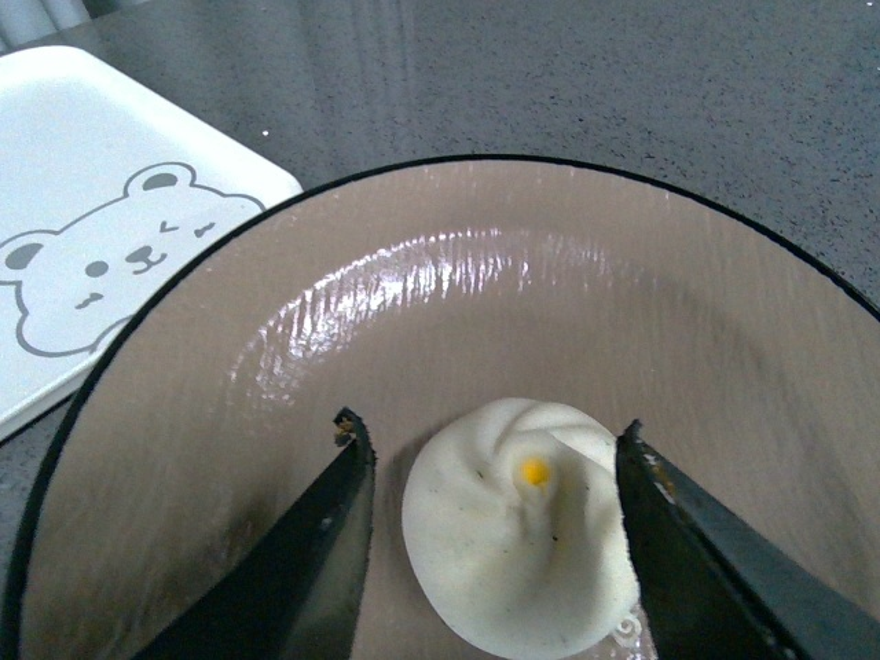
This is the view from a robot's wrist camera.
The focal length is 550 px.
### what's the side-to-side gap from the fingers to the cream tray at 96,234
left: 0.172 meters

### what's the side-to-side gap from the fingers to the white pleated bun at 523,528
right: 0.008 meters

### what's the side-to-side gap from the fingers to the black-rimmed plate at 550,304
right: 0.028 meters

### if the hand moves 0.09 meters straight ahead, does it still fall short of the cream tray at 96,234
yep

### Along the hand's up/down axis, how far is the white pleated bun at 523,528 from the gripper's pointing line?
down: 0.018 meters

### What is the depth value of the white pleated bun at 523,528?
approximately 0.109 meters

